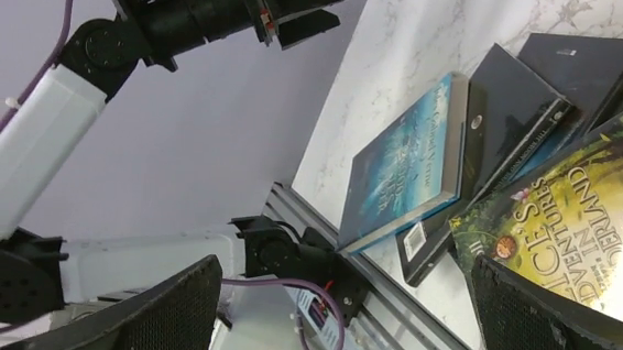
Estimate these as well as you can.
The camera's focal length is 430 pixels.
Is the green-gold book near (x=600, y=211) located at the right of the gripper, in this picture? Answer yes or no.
Yes.

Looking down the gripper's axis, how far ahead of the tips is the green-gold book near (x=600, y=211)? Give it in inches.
3.2 inches.

